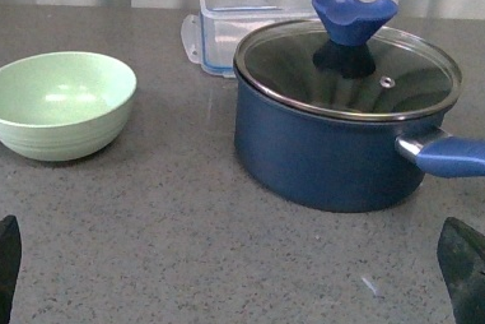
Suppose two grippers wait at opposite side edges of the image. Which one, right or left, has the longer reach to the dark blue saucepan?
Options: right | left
left
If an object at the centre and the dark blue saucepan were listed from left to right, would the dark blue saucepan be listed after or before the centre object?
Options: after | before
after
